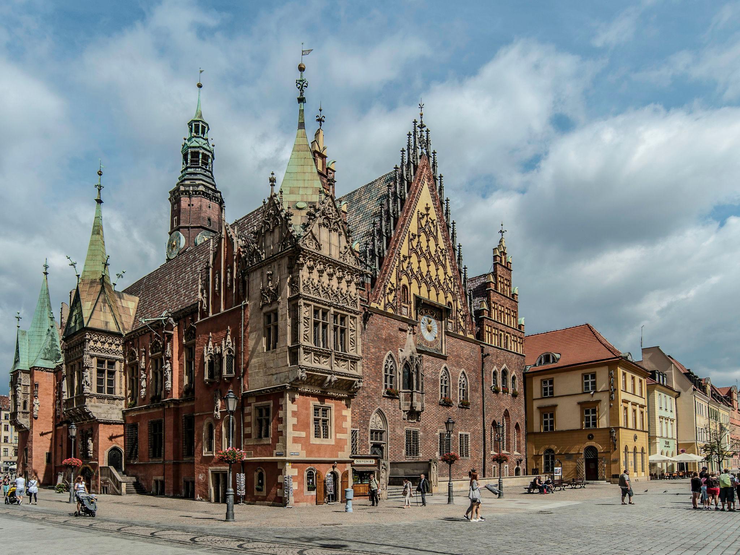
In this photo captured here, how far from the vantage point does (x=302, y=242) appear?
31250 millimetres

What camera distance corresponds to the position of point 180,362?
131 ft

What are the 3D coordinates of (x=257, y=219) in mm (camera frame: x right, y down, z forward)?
(-6689, -3479, 40344)

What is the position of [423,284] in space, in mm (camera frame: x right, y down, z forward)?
(3372, 423, 42812)

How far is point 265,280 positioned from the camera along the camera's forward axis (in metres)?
32.5

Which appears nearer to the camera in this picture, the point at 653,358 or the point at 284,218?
the point at 284,218

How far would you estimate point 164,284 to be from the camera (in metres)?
46.3

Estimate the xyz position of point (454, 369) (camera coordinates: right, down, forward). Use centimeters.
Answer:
(550, 594, 4391)

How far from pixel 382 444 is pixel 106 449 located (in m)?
18.2

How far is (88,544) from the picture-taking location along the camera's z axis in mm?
16453

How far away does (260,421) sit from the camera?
103 feet

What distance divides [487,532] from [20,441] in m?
49.4

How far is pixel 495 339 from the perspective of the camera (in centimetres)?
4934

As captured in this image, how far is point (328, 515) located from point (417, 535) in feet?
22.9

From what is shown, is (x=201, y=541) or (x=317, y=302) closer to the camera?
(x=201, y=541)

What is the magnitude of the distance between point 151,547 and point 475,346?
33341mm

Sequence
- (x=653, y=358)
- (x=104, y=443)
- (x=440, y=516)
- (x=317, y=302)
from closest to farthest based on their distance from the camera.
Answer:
1. (x=440, y=516)
2. (x=317, y=302)
3. (x=104, y=443)
4. (x=653, y=358)

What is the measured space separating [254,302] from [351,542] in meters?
17.6

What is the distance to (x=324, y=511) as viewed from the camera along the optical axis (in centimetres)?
2652

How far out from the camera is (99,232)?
49.1 metres

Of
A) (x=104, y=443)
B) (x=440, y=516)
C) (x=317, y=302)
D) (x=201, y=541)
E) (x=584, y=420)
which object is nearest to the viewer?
(x=201, y=541)

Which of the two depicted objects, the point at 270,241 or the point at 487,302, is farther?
the point at 487,302

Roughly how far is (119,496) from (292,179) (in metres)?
20.7
